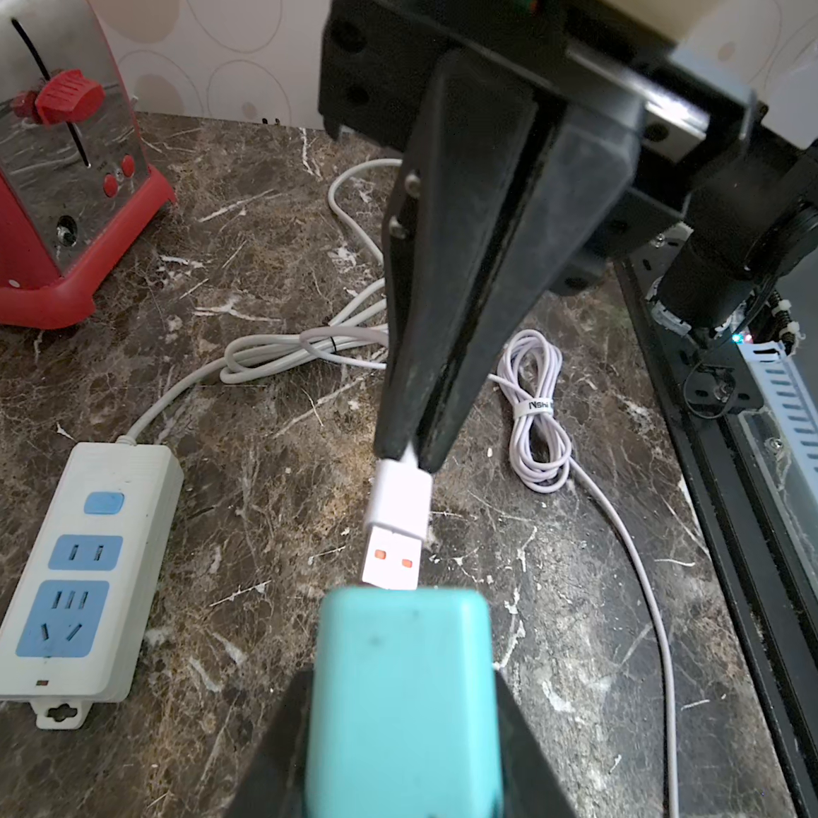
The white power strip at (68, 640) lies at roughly 23.0 centimeters from the camera.
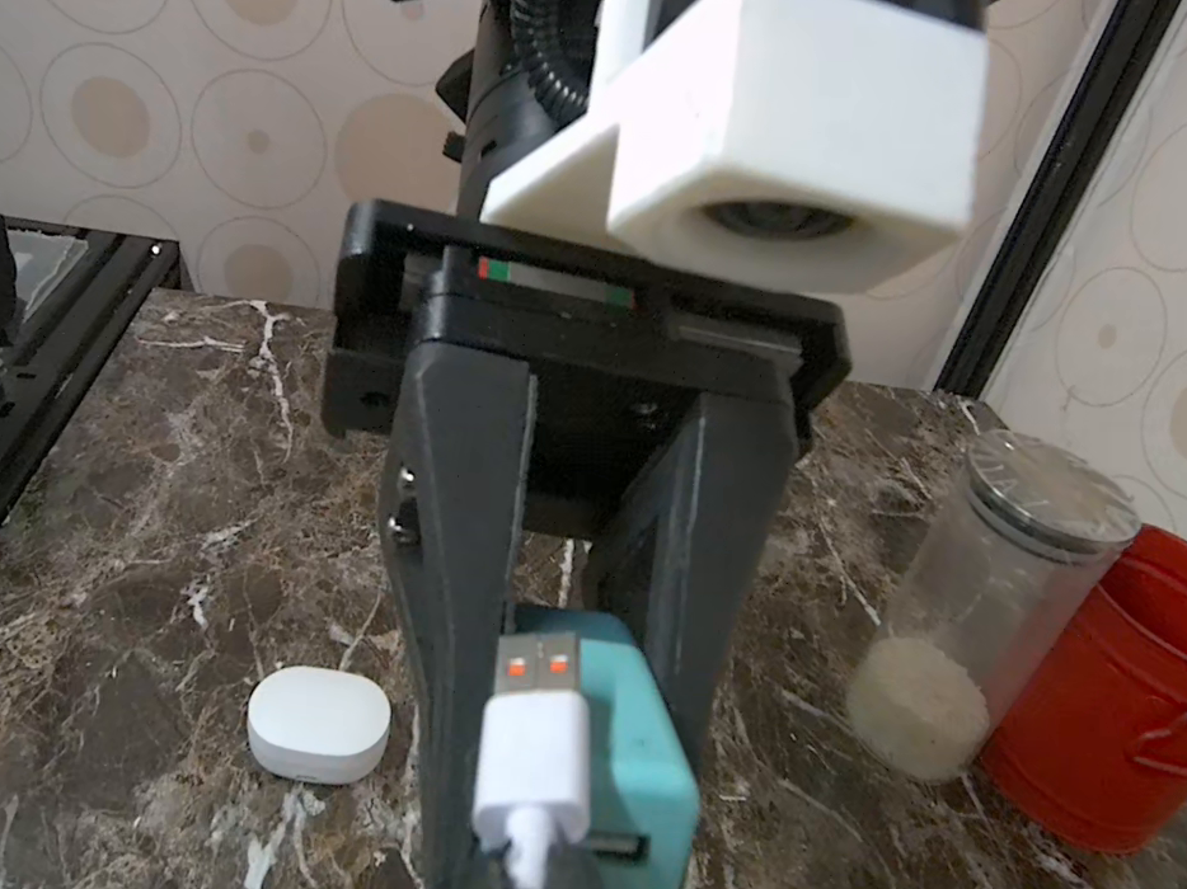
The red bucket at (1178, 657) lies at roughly 35.0 centimeters from the camera.
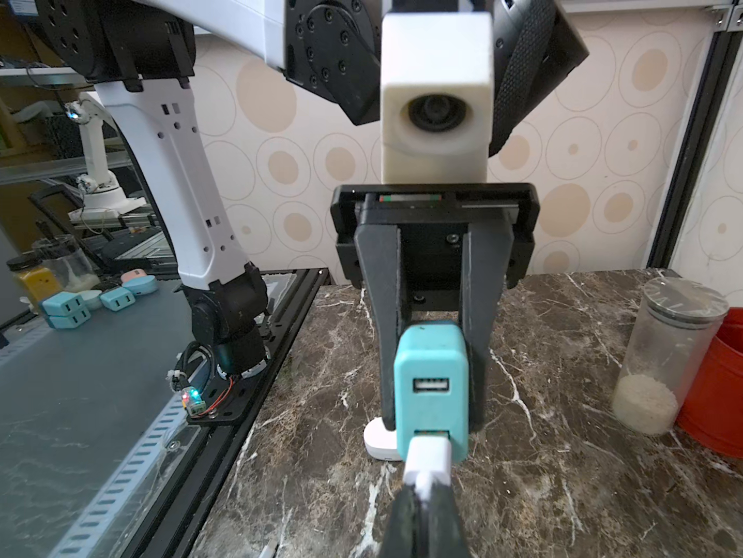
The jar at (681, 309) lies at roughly 31.4 centimeters from the camera.
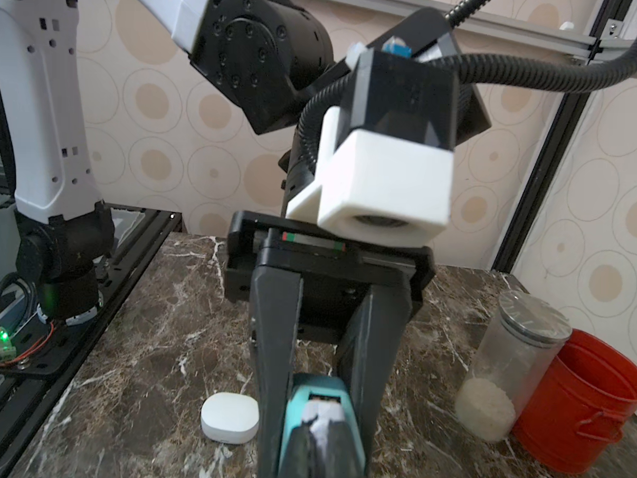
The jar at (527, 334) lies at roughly 34.3 centimeters from the camera.
